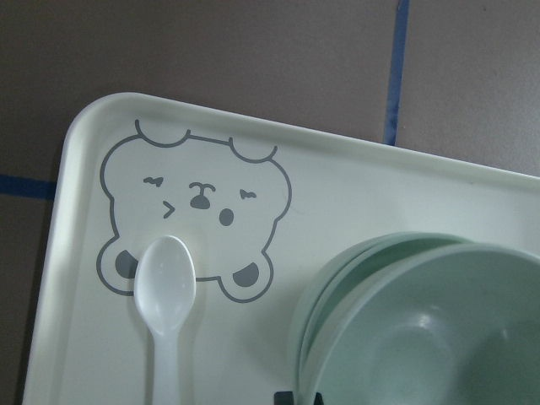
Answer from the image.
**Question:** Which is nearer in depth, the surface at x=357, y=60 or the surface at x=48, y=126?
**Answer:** surface at x=48, y=126

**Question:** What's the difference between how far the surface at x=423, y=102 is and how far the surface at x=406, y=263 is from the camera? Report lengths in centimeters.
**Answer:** 10.5

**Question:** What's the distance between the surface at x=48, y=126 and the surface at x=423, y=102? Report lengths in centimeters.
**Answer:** 24.5

